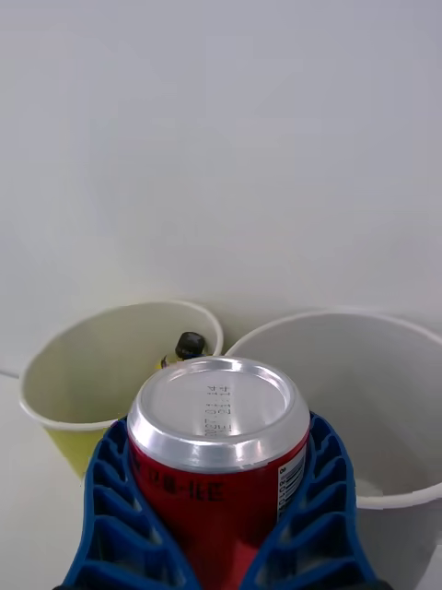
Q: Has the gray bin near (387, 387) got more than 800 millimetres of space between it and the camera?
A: nope
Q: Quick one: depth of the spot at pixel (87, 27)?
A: ~343 millimetres
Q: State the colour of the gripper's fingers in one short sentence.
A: The gripper's fingers are blue.
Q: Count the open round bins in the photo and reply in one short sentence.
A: There are two open round bins.
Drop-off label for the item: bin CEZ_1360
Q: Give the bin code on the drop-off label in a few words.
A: Bin CEZ_1360
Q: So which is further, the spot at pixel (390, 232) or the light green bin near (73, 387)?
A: the light green bin near (73, 387)
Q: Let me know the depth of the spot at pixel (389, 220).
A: ~319 millimetres
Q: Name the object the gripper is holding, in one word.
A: Can
